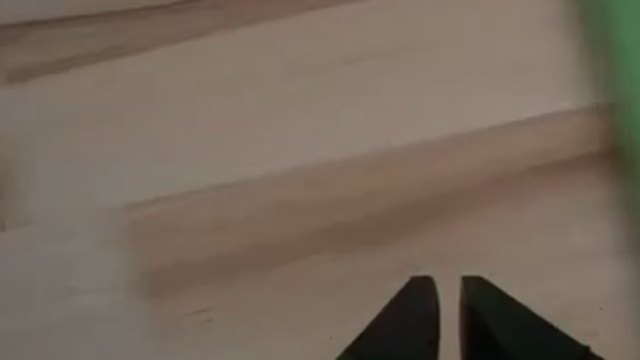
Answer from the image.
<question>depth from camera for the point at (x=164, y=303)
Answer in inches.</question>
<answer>7.1 inches</answer>
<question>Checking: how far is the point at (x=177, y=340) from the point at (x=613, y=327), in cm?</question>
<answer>12.7 centimeters</answer>
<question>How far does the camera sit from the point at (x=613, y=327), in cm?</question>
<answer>16.3 centimeters</answer>
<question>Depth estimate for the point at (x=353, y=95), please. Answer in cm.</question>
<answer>17.9 centimeters</answer>
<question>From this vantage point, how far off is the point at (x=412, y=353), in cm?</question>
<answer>7.2 centimeters</answer>
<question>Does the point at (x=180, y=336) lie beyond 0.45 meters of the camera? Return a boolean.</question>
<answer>false</answer>
